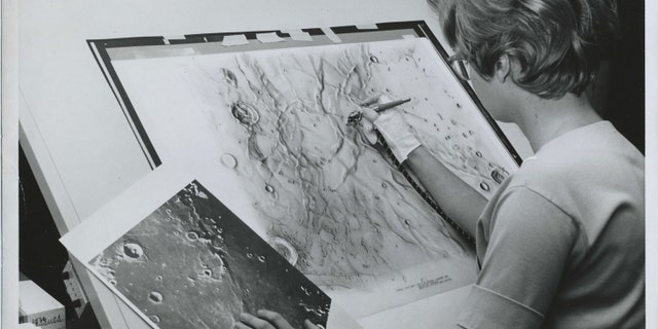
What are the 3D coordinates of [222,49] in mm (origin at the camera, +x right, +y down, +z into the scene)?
(-203, -219, 1399)

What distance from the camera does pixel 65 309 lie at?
123 cm

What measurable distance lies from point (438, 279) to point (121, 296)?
603 millimetres

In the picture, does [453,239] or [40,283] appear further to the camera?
[453,239]

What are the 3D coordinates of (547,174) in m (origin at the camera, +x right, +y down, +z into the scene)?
(0.39, 0.02, 1.32)

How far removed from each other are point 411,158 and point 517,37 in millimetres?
317

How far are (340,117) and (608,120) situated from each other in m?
0.54

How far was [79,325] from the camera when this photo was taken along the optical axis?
1.22 m

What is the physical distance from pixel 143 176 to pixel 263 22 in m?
0.41

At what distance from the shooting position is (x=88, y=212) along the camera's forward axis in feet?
3.93

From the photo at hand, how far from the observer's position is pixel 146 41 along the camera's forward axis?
1.33 m

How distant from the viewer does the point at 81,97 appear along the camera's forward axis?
1.26m

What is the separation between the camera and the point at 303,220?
134 cm

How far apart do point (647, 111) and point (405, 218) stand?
1.76 ft

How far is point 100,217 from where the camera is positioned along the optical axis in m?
1.20

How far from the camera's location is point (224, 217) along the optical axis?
4.15ft

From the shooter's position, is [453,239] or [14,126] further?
[453,239]

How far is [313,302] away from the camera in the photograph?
50.3 inches

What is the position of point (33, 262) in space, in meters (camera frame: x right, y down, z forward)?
(-0.50, 0.16, 1.23)

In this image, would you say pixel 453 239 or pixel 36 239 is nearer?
pixel 36 239

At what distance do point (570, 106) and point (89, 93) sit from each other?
2.97ft
